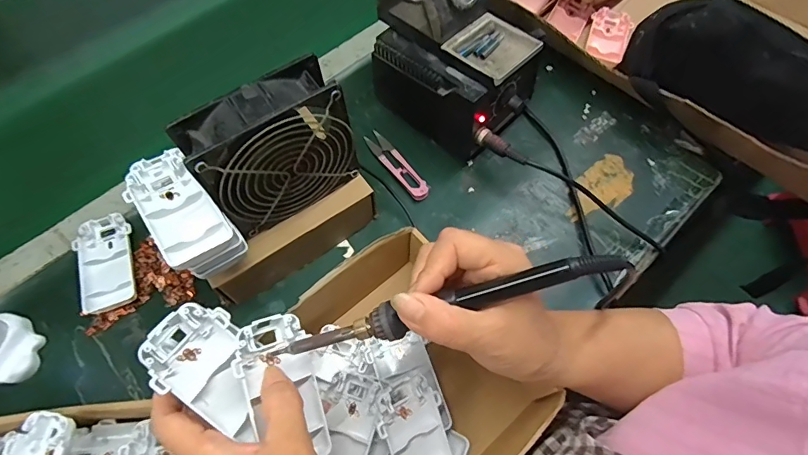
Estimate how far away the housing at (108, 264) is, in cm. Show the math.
Edge pixels: (99, 218), (113, 309)
Physical size across the line of sight ≈ 8.8 cm
Apparent size = √((113 - 99)² + (309 - 218)²) = 92 px
Focal length ≈ 450 px
Depth = focal length · physical size / apparent size = 450 · 8.8 / 92 = 43.0 cm
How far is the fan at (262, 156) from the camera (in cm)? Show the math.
Edge pixels: (193, 175), (343, 93)
Physical size across the line of sight ≈ 13.8 cm
Apparent size = √((343 - 193)² + (175 - 93)²) = 171 px
Depth = focal length · physical size / apparent size = 450 · 13.8 / 171 = 36.3 cm
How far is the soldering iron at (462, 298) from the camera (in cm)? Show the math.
Edge pixels: (268, 351), (631, 261)
Physical size across the line of sight ≈ 21.4 cm
Apparent size = √((631 - 268)² + (351 - 261)²) = 374 px
Depth = focal length · physical size / apparent size = 450 · 21.4 / 374 = 25.7 cm
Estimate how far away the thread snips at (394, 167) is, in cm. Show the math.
Edge pixels: (365, 136), (422, 200)
Physical size across the line of sight ≈ 9.4 cm
Apparent size = √((422 - 365)² + (200 - 136)²) = 86 px
Depth = focal length · physical size / apparent size = 450 · 9.4 / 86 = 49.2 cm
